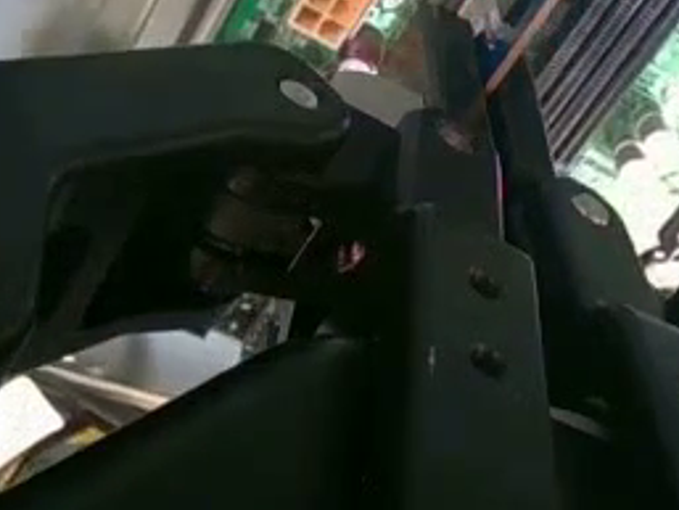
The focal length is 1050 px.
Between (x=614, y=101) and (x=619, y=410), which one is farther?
(x=614, y=101)

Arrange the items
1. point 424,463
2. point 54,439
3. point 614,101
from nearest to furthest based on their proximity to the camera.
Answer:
point 424,463, point 614,101, point 54,439

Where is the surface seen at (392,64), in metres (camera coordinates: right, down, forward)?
(0.009, -0.031, 0.170)

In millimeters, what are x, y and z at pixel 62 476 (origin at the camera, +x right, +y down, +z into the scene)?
(-17, 14, 70)

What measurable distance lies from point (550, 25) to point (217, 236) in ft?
0.297

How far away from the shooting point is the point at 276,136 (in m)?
0.103

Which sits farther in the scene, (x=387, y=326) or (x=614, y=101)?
(x=614, y=101)

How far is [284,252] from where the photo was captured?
11.3 centimetres

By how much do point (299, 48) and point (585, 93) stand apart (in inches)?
2.04

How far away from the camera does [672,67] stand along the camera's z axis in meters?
0.184

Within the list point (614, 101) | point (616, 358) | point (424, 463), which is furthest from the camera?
point (614, 101)

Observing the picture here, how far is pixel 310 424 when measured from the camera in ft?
0.268

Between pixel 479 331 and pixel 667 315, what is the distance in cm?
3.9

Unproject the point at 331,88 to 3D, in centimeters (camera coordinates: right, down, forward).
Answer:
(-0.1, -1.9, 11.7)

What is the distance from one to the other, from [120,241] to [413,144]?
0.037 metres

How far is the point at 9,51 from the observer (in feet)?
0.681

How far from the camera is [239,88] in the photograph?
10.7 centimetres

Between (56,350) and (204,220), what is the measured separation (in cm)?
1.9

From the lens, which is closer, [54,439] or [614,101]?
[614,101]

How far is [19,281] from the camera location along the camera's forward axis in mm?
73

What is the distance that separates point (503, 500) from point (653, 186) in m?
0.140

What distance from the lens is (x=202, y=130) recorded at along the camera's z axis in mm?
97

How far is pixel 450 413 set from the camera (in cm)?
7.7
